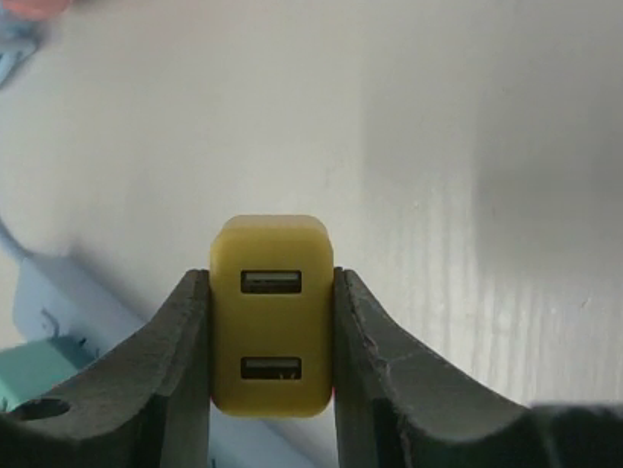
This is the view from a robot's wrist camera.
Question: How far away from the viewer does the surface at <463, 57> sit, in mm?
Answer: Roughly 216 mm.

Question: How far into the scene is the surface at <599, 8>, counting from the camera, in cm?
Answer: 19.0 cm, roughly.

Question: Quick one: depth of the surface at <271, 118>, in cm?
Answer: The camera is 26.8 cm from the surface at <271, 118>.

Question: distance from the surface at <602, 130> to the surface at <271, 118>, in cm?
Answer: Approximately 12.6 cm.

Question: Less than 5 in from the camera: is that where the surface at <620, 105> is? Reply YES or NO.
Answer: NO

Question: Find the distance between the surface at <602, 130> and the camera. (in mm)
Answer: I'd say 193 mm.

